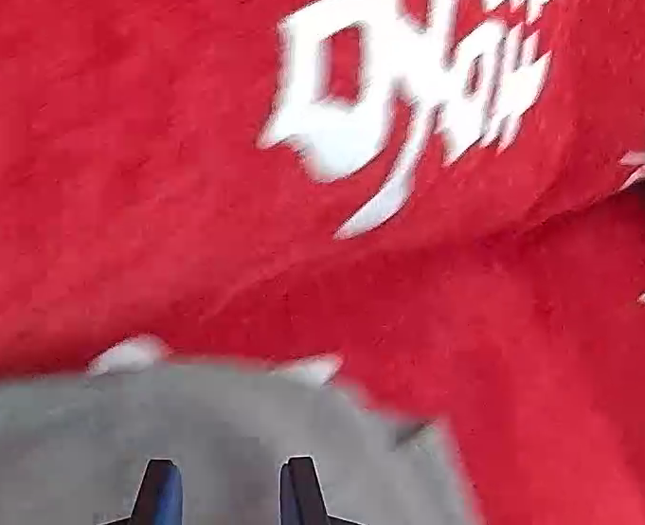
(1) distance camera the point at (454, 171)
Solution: 28.0 centimetres from the camera.
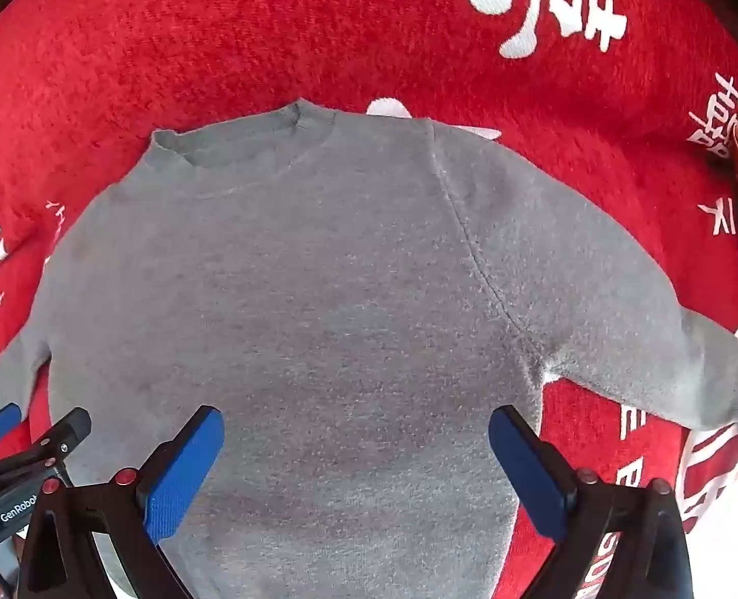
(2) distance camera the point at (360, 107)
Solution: 23.4 centimetres from the camera.
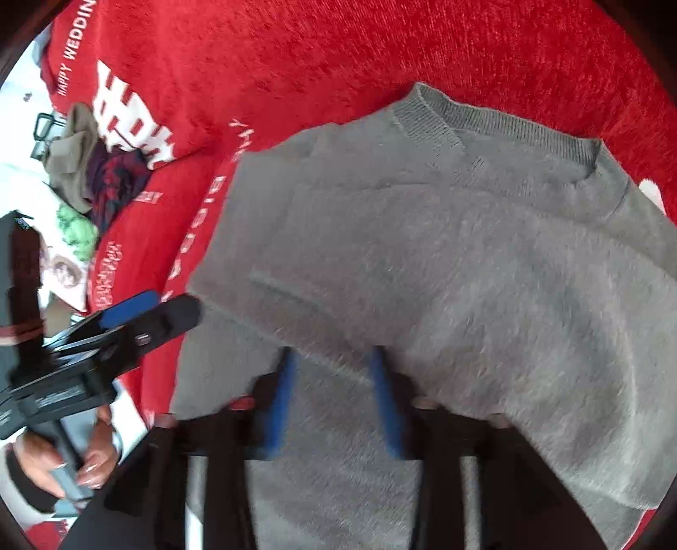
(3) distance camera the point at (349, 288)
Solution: 15.4 centimetres from the camera.
